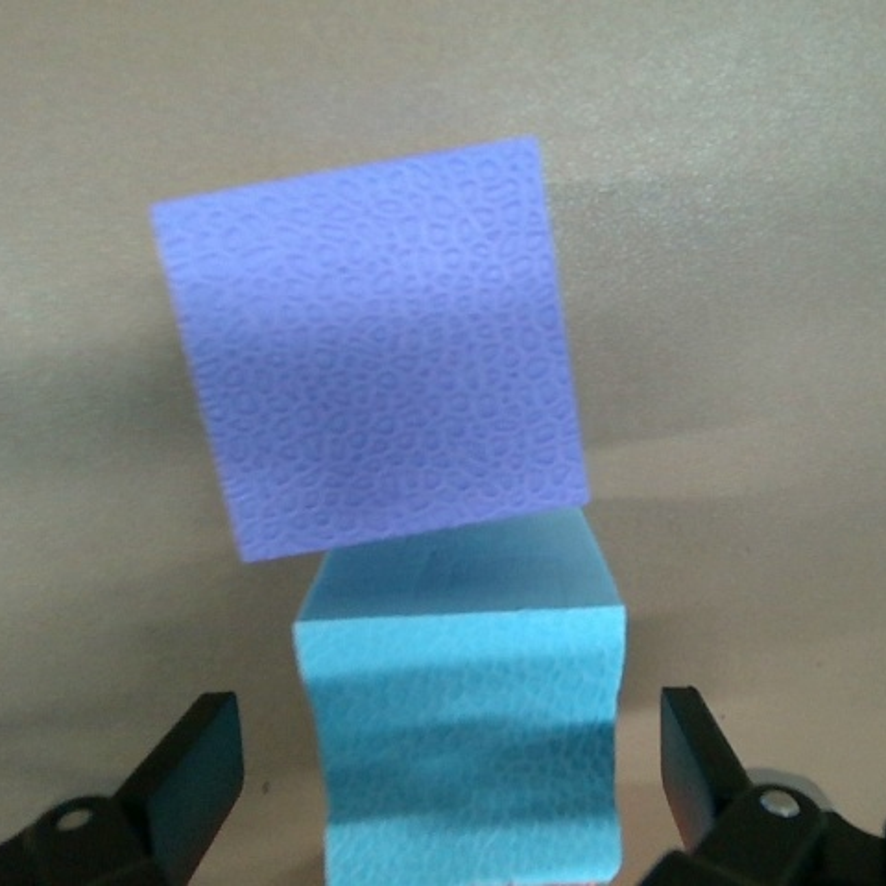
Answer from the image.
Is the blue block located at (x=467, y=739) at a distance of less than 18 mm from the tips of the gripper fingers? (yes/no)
No

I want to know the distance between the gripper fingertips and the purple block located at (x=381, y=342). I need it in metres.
About 0.09 m

